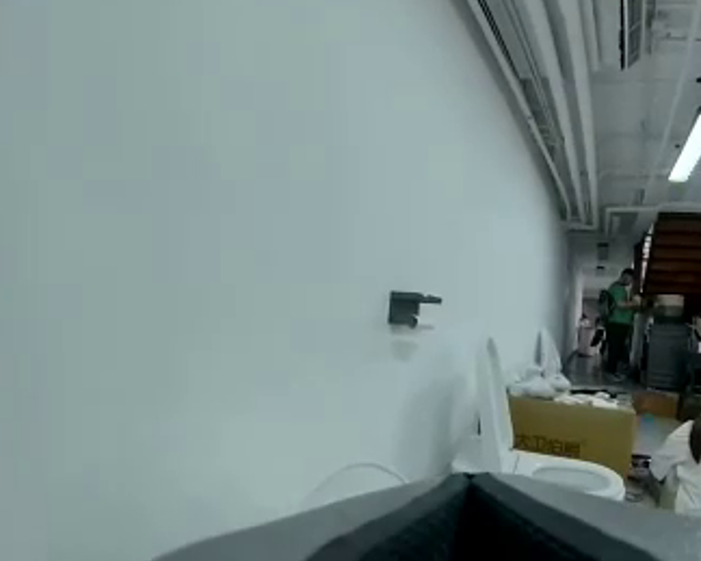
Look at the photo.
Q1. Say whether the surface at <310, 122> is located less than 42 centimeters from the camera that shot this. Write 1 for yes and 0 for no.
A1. 0

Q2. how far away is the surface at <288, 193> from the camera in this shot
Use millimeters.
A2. 737 millimeters.

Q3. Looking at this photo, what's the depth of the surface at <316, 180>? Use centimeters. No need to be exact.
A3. 79 centimeters.

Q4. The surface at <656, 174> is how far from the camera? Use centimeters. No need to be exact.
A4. 255 centimeters.

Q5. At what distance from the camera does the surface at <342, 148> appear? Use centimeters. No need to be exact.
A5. 85 centimeters.

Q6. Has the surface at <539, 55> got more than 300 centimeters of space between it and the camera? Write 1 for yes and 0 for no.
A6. 0

